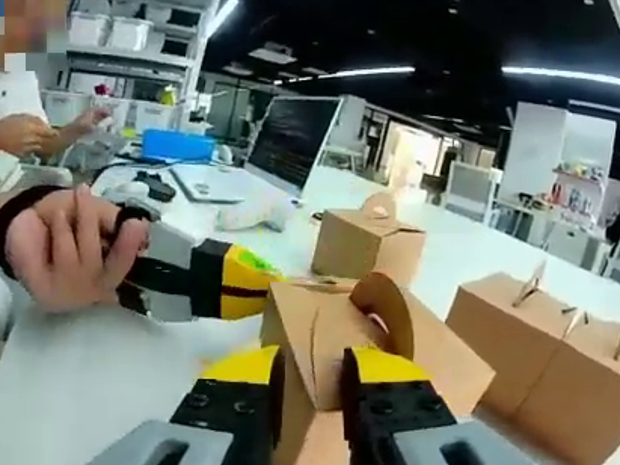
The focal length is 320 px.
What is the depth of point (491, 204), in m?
2.43
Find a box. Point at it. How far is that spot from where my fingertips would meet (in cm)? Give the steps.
Where the fingertips would meet: at (339, 330), depth ≈ 12.8 cm
Box: at (361, 242), depth ≈ 34.2 cm
Forward = object depth − fingertip depth = 34.2 − 12.8 = 21.4 cm
Right of the fingertips ≈ 4.1 cm
Down from the fingertips ≈ -1.0 cm
Total distance = √(forward² + right² + down²) = √(21.4² + 4.1² + (-1.0)²) = 21.8 cm
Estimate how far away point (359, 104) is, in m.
5.24
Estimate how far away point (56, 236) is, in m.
0.15
